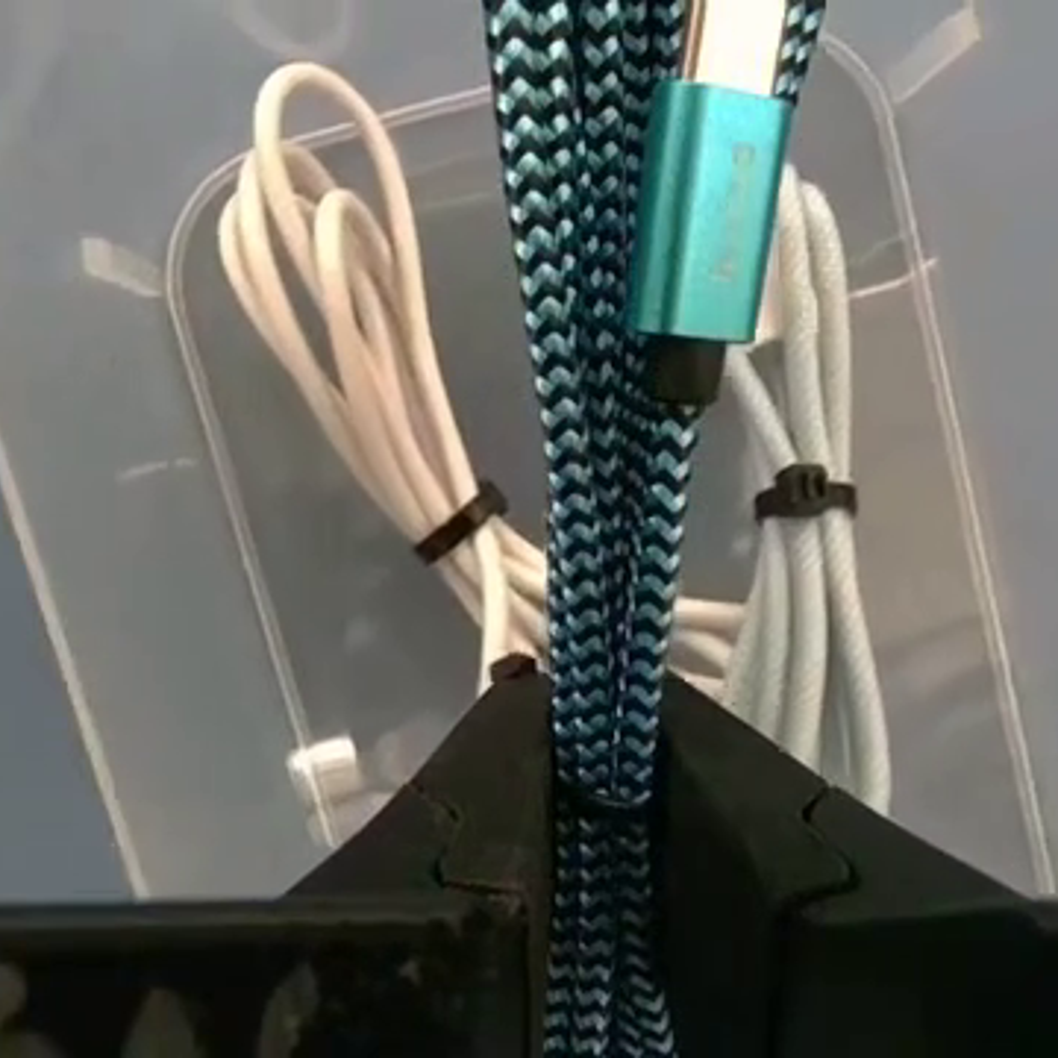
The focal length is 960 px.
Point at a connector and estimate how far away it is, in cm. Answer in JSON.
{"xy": [721, 119], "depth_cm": 7.0}
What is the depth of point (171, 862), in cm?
17.7
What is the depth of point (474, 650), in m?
0.172
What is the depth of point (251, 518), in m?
0.174
